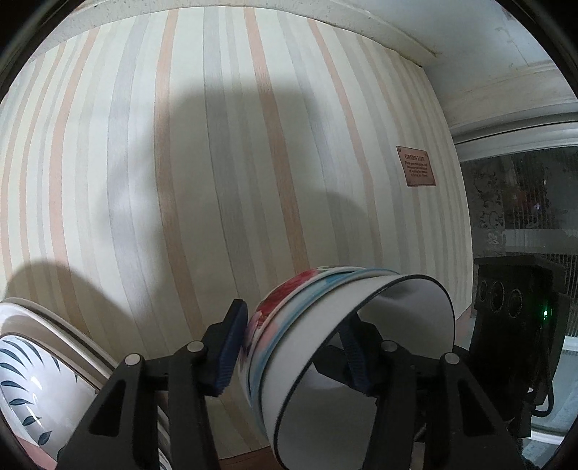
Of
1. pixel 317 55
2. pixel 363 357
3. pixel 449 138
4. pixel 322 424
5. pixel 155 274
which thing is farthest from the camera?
pixel 449 138

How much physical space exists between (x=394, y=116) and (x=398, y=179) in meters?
0.087

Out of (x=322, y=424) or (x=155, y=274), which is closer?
(x=322, y=424)

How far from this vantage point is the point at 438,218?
0.251 m

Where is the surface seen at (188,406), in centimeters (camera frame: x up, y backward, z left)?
(-4.6, -4.6, 2.9)

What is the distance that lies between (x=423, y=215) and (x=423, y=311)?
6.90 inches

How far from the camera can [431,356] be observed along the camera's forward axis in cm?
10.4

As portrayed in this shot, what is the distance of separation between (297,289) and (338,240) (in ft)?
0.305

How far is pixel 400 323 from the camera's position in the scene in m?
0.119

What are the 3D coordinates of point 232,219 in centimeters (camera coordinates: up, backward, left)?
(1.7, -14.6, 3.9)

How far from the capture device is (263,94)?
0.496ft

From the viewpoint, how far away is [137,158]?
0.116 m

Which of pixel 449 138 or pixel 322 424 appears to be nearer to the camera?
pixel 322 424

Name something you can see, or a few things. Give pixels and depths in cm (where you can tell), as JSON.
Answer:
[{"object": "leaf-patterned white plate", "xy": [32, 383]}, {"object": "striped cream tablecloth", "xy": [216, 162], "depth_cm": 14.0}]

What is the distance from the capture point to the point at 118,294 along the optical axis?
11.3cm

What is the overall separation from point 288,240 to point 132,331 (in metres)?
0.133

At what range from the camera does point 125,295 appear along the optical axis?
0.116 m

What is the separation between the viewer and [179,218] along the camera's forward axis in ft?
0.431
